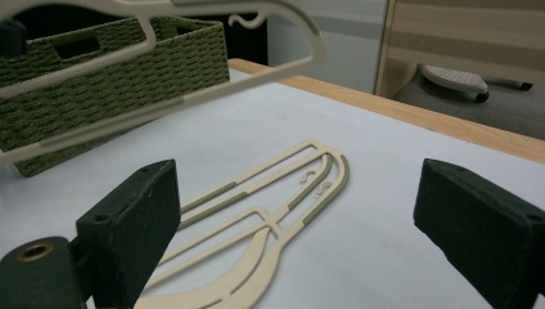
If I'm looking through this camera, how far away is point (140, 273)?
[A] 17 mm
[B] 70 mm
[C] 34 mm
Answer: B
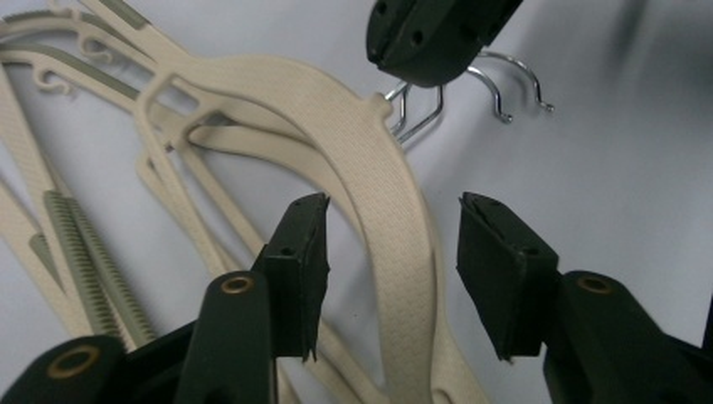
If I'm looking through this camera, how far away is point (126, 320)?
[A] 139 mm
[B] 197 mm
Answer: A
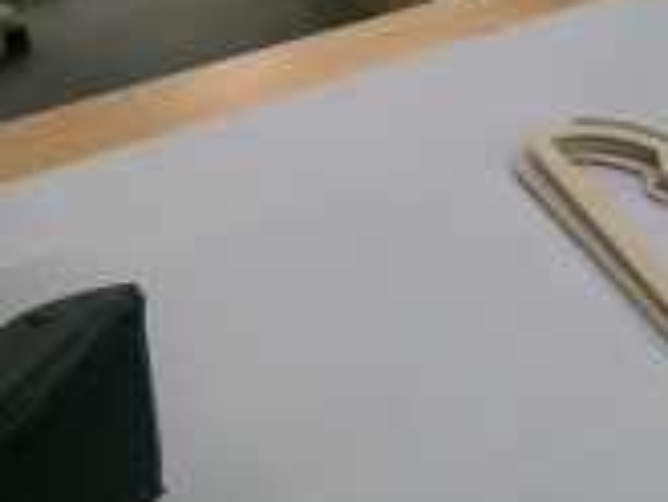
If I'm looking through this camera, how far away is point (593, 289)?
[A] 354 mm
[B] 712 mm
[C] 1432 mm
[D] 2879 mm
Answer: A
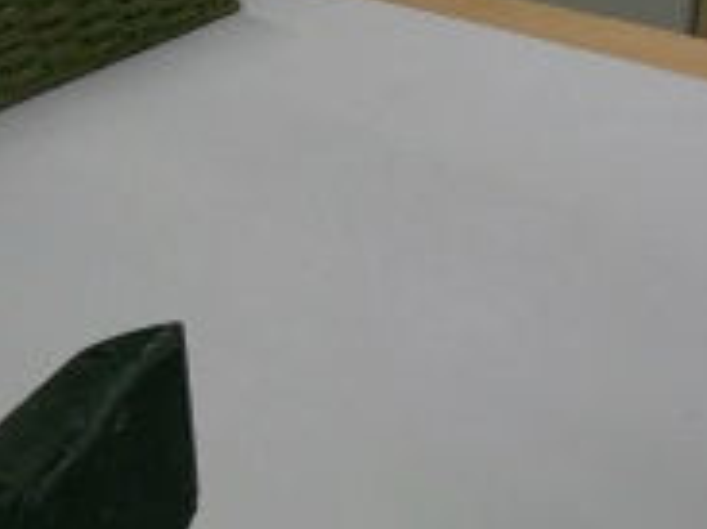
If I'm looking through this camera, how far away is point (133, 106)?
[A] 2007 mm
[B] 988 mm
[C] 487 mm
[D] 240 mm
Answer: C
